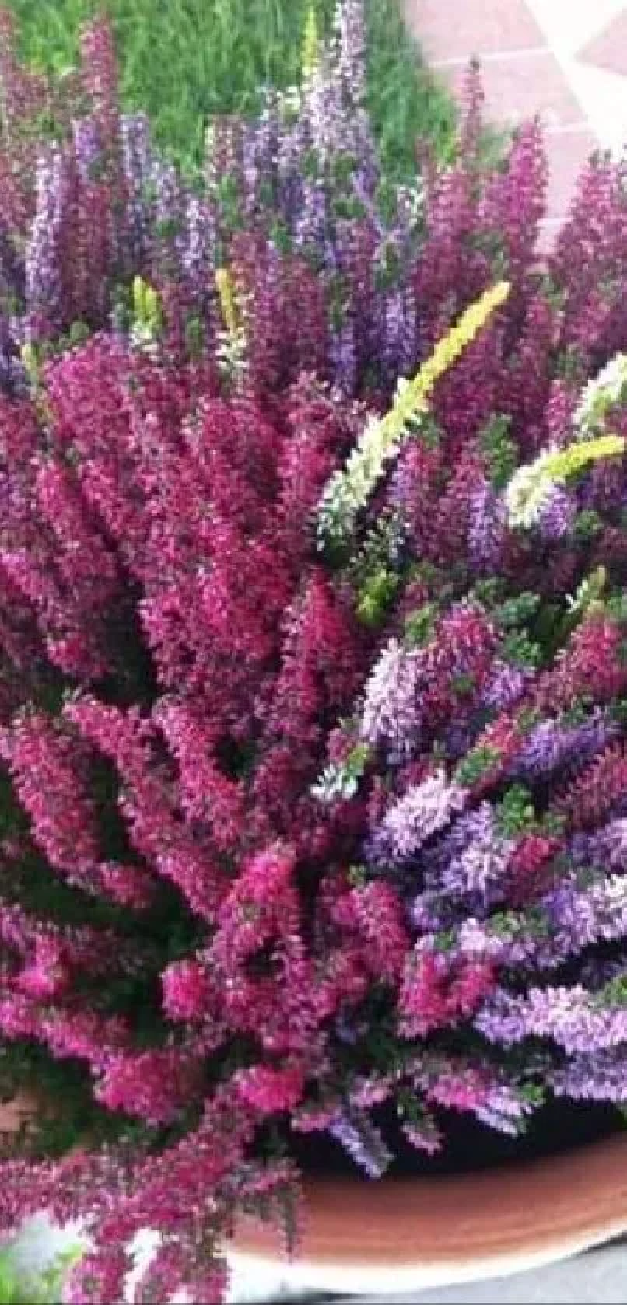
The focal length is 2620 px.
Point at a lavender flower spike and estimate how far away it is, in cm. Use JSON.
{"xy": [417, 817], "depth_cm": 121.7}
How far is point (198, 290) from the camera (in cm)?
134.6
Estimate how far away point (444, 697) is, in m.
1.228
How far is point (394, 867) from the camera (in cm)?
125.4
